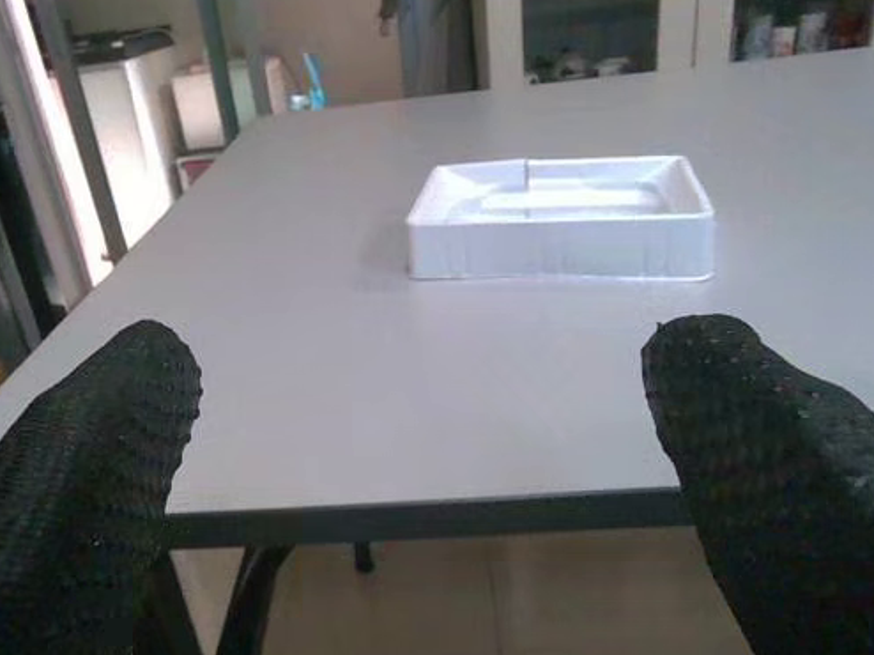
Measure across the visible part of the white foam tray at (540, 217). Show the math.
Physical span ≈ 15.2 cm
Opposite edges: (407, 217), (712, 217)
Span in the image = 712 - 407 = 305 px
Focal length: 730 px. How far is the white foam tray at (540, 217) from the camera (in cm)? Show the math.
Distance from the camera = focal length * physical span / span in the image = 730 * 15.2 / 305 = 36.4 cm
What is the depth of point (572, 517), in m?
0.239
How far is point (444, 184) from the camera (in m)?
0.458
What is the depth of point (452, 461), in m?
0.257
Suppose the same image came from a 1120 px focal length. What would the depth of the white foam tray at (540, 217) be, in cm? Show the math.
Distance from the camera = focal length * physical span / span in the image = 1120 * 15.2 / 305 = 55.8 cm
